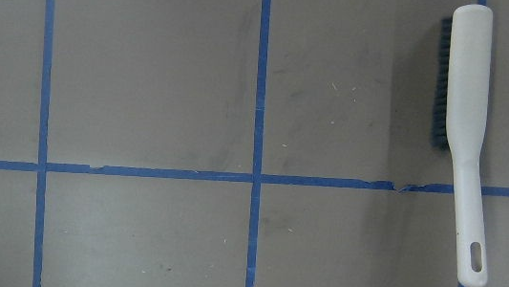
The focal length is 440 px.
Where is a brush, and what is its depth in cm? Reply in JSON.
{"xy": [461, 94], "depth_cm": 43.6}
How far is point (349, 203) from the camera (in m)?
0.495
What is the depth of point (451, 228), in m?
0.492
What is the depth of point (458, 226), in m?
0.424
